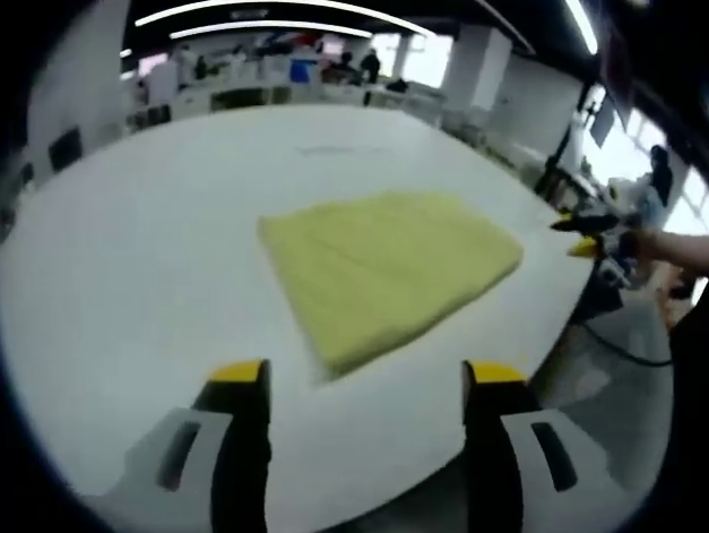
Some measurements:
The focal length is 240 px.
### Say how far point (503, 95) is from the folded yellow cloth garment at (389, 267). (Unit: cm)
556.5 cm

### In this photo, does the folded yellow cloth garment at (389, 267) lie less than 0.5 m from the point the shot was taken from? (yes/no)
Yes

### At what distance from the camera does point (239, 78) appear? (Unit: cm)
151.0 cm

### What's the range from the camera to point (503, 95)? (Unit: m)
3.314 m

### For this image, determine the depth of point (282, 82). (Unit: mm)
1766 mm

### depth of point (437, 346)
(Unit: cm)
21.8 cm

